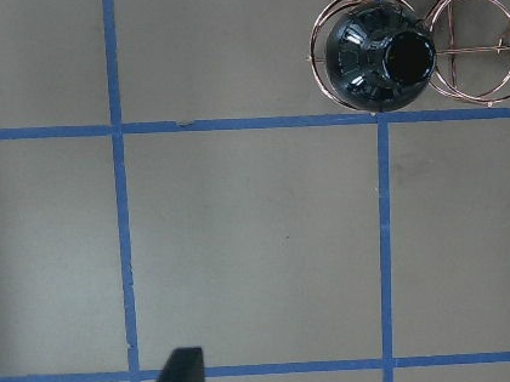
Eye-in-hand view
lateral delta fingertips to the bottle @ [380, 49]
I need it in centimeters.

right by 1 cm

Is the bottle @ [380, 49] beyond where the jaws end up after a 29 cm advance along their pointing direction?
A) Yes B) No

B) No

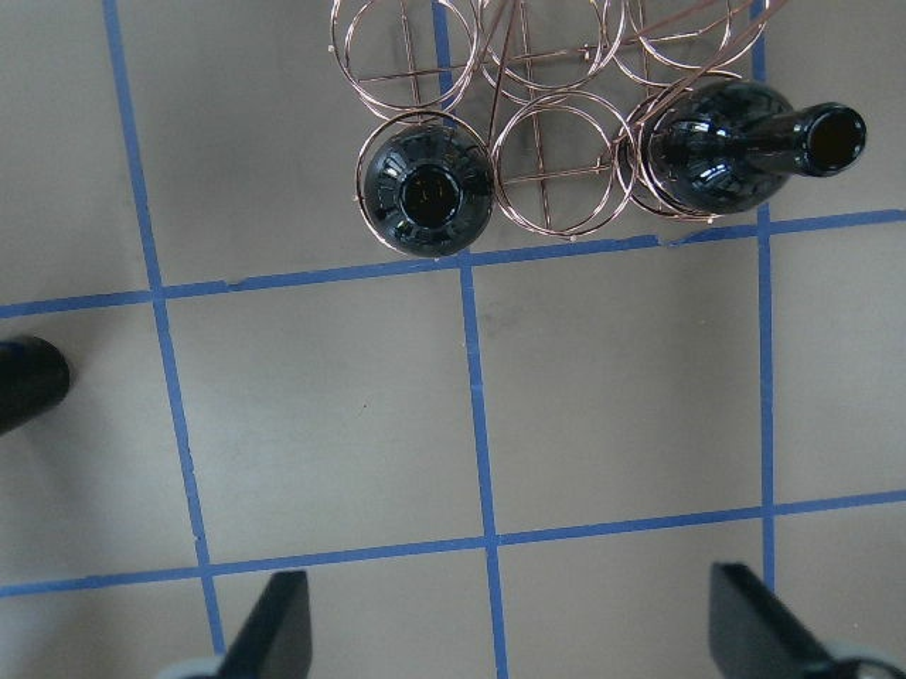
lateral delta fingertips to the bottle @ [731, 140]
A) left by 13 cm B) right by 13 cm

B) right by 13 cm

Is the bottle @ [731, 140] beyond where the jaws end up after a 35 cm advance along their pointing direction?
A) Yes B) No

B) No

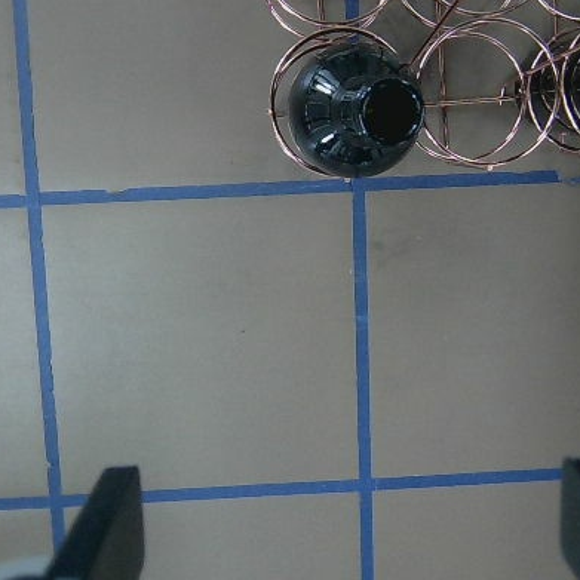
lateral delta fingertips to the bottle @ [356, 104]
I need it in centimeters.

right by 1 cm

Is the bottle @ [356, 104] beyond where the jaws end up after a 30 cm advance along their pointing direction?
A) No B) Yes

A) No

